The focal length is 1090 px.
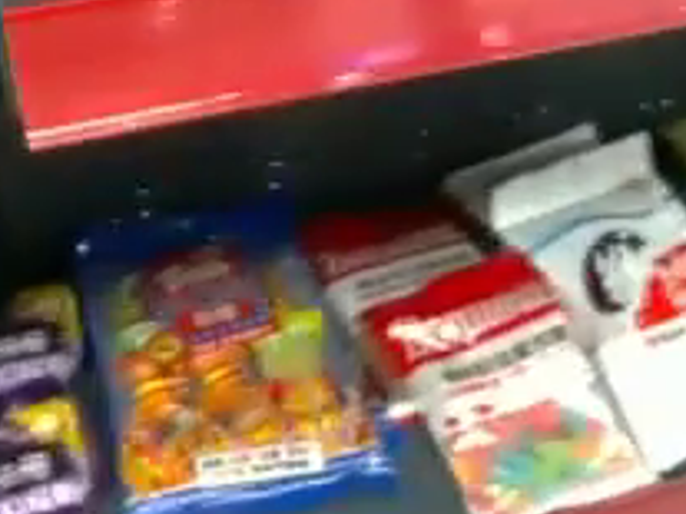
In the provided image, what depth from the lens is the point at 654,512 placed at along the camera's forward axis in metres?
0.70

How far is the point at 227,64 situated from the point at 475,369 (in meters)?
0.42

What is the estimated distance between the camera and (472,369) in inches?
27.30

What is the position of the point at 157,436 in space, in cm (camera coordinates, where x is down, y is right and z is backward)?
(10.8, -11.1, -63.7)

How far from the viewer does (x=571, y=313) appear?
738 millimetres

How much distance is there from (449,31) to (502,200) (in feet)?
1.44

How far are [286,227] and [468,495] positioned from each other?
0.23 meters

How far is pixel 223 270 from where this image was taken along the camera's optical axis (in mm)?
727

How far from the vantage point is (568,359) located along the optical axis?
2.323ft

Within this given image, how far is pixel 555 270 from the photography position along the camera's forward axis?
747 mm

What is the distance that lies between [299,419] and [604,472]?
0.19 m

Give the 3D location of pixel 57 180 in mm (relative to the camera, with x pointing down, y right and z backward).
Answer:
(-49, -191, -707)

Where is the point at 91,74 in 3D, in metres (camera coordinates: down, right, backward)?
(-0.051, -0.071, -0.297)

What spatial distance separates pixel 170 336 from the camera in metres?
0.69

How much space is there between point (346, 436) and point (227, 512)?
0.279 ft

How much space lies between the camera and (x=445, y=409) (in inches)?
26.87

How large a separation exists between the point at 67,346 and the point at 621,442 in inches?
14.00

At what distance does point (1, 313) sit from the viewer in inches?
28.02
